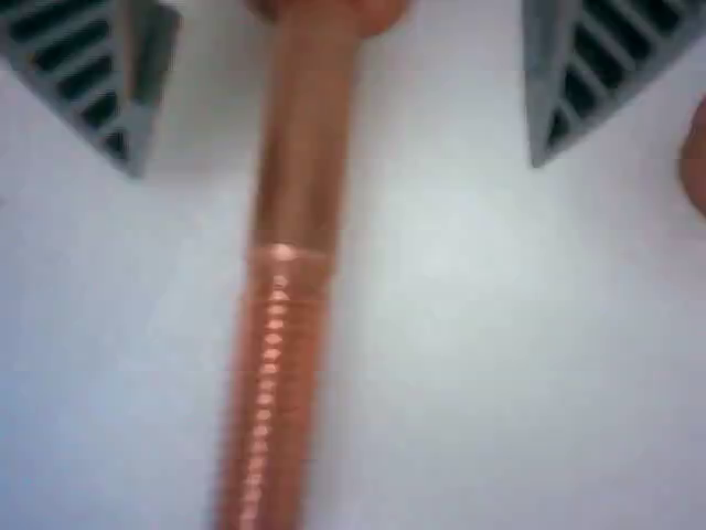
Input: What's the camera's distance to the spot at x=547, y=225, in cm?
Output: around 12.1 cm
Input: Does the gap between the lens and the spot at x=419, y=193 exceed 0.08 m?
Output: yes
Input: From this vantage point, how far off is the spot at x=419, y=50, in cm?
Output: around 11.4 cm
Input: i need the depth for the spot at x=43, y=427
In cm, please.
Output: around 18.6 cm
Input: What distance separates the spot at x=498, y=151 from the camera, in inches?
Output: around 4.6 in
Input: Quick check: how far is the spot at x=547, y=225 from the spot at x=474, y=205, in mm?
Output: around 18 mm
